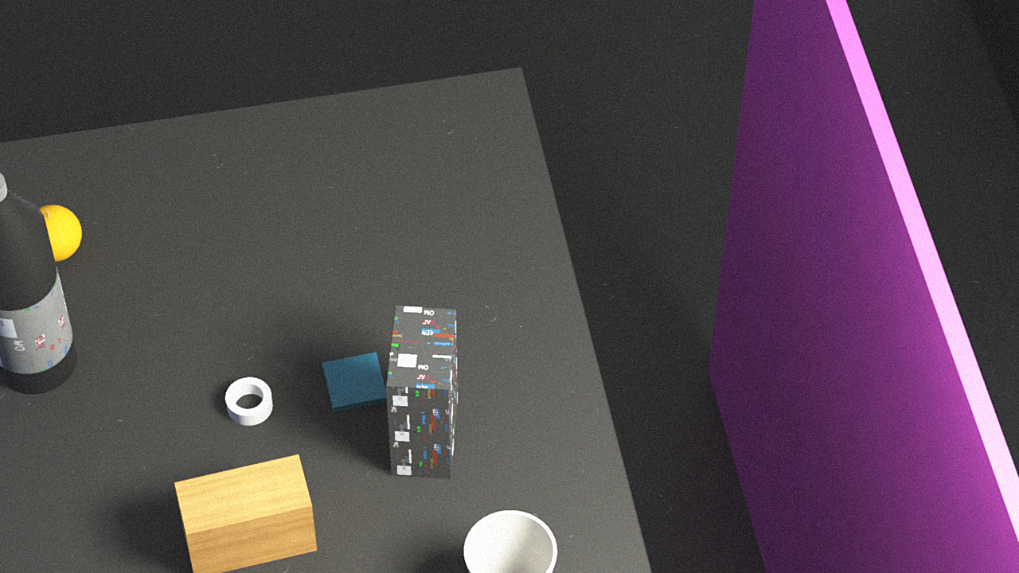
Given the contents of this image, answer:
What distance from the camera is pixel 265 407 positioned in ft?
8.774

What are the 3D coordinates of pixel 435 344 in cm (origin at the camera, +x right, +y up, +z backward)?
(-7.4, -5.8, -253.7)

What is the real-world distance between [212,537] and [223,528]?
1.8 cm

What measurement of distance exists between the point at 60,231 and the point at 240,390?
0.899 feet

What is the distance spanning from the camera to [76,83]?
154.27 inches

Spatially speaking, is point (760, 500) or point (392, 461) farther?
point (760, 500)

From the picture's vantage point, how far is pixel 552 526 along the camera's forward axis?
2614 mm

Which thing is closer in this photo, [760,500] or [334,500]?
[334,500]

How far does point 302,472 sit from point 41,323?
1.044ft

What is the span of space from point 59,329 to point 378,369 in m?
0.339

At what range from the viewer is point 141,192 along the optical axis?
2863 mm

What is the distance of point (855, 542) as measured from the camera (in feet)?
9.485

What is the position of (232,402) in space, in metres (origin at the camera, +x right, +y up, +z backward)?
(-0.292, -0.122, -2.678)

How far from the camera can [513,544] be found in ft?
8.339

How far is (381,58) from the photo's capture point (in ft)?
12.963

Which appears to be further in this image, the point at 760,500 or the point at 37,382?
the point at 760,500

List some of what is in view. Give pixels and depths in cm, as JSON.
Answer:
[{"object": "block", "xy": [247, 516], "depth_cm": 251.5}, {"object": "tile", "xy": [354, 382], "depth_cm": 270.4}]

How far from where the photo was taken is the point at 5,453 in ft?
8.734
